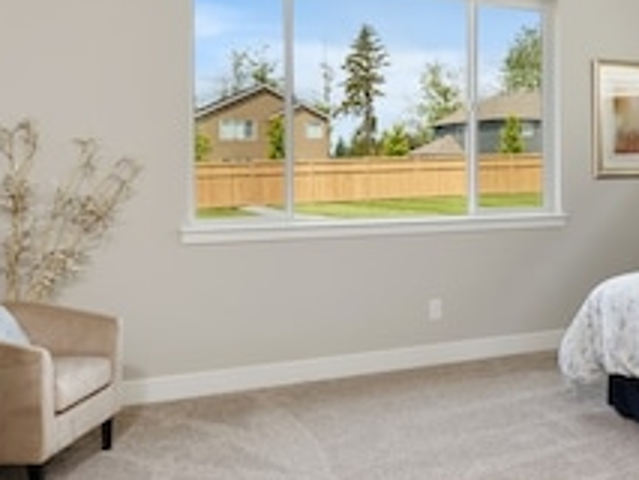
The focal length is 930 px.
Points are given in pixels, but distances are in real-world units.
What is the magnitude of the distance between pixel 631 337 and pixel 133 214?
253 centimetres

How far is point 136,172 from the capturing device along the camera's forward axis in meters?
4.94

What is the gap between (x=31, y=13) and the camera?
187 inches

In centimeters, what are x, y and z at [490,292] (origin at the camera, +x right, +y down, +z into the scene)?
(107, 33, 568)

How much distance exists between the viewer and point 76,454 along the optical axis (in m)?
4.26

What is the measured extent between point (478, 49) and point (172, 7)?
6.15 feet

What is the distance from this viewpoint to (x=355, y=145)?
5499 millimetres

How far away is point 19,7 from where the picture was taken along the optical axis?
15.5 ft

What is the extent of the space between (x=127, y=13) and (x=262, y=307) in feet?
5.39

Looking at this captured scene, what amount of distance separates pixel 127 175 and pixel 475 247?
2.04 meters

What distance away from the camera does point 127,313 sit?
4969mm

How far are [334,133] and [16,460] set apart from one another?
8.31 feet

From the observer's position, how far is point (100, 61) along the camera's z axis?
486cm

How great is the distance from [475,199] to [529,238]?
43cm

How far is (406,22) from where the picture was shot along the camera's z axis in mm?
5572

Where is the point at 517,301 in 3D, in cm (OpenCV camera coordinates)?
(126, 39, 574)

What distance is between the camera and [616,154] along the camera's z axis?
5926mm

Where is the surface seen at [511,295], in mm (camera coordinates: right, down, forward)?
(1217, 351, 5730)
